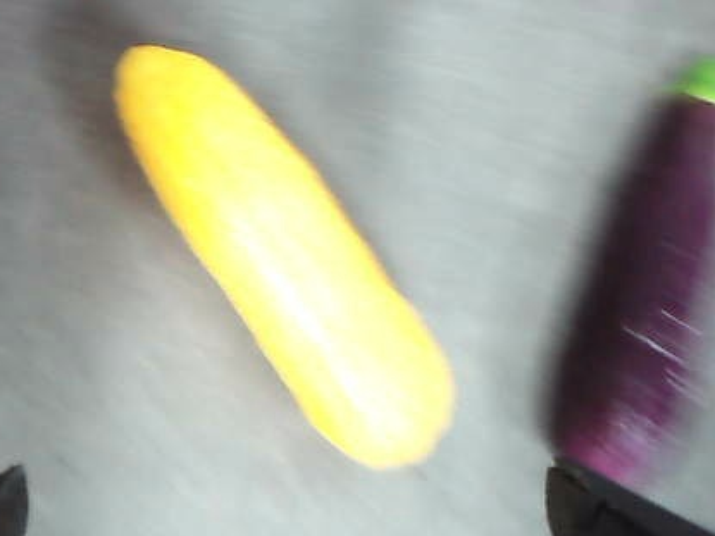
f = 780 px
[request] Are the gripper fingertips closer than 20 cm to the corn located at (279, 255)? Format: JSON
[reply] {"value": true}
